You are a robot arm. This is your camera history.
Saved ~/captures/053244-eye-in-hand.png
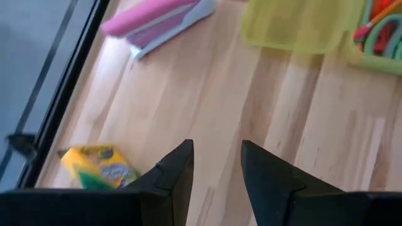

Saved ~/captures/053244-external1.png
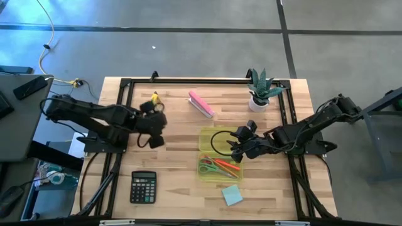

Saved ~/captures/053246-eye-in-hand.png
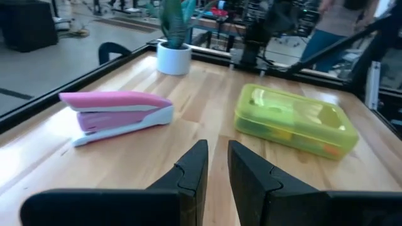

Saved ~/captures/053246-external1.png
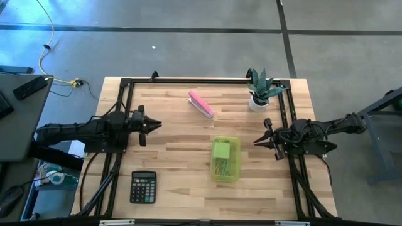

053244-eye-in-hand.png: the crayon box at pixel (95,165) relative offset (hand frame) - left: 0.158 m; down: 0.106 m; forward: 0.140 m
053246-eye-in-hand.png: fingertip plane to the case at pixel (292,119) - 0.238 m
